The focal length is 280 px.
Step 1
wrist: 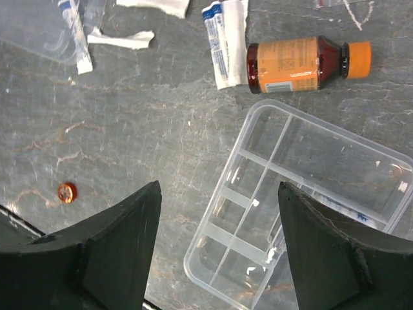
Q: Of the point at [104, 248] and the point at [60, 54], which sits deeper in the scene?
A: The point at [60, 54].
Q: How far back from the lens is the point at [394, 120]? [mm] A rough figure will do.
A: 240mm.
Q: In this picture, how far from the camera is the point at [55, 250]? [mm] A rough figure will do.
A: 58mm.
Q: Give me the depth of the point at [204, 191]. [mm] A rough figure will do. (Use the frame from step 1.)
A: 309mm.
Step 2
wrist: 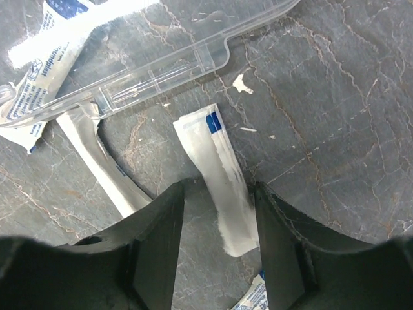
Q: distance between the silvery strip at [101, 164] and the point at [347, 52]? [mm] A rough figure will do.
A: 132mm.
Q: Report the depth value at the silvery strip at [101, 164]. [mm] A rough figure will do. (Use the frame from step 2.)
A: 143mm.
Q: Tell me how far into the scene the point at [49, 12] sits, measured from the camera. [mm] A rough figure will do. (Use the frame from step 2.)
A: 127mm.
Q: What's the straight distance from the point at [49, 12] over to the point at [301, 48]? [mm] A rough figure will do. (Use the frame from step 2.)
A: 115mm.
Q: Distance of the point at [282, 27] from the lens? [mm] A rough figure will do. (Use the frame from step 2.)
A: 126mm.
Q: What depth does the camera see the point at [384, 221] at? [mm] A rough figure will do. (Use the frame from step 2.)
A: 157mm.
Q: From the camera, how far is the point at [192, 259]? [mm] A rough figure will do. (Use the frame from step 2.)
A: 169mm.
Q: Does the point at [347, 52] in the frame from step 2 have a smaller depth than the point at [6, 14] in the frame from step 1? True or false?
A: True.
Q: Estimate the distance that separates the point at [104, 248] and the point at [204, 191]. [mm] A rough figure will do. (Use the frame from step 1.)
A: 232mm.
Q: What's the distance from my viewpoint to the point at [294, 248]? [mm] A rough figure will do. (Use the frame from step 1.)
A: 114mm.
